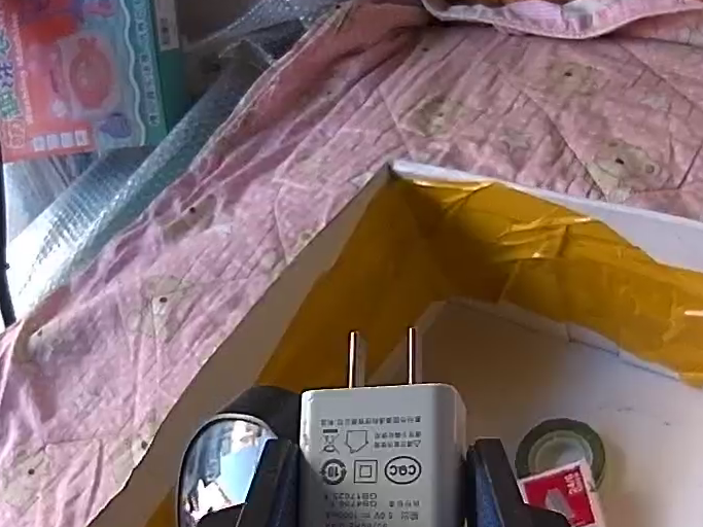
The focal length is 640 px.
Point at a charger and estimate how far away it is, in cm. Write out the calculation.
Position in the image: (382, 450)
Endpoints: (303, 465), (461, 470)
Size in the image = sqrt((461 - 303)^2 + (470 - 465)^2) = 158 px
Physical size: about 3.0 cm
Distance from the camera = focal length * physical size / size in the image = 640 * 3.0 / 158 = 12.2 cm
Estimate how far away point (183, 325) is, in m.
0.491
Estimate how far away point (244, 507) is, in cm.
9.7
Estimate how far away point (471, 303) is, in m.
0.403
